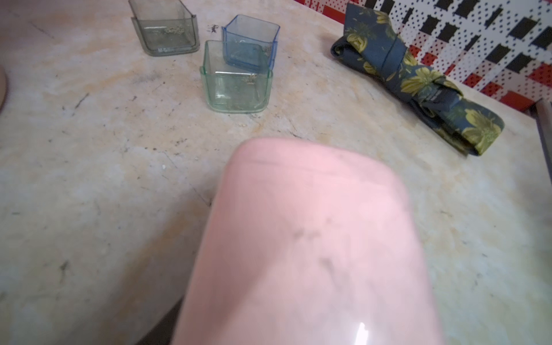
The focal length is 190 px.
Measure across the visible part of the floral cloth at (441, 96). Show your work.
Physical span ~ 19.7 cm
Edge pixels: (344, 23), (496, 138)
Apparent span = sqrt((496 - 344)**2 + (138 - 23)**2) = 191 px
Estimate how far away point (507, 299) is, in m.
0.12
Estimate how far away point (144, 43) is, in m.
0.19
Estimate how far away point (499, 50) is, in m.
0.31
